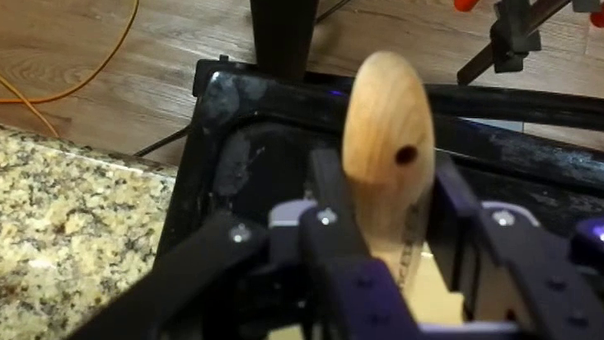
the point at (297, 70) ↔ the point at (563, 149) distance (cm): 61.4
estimated 3D distance, the wood-plank floor at (194, 5) to the point at (517, 259) (cm): 126.5
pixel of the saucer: Not in frame.
depth reading for the point at (273, 251) (cm): 12.5
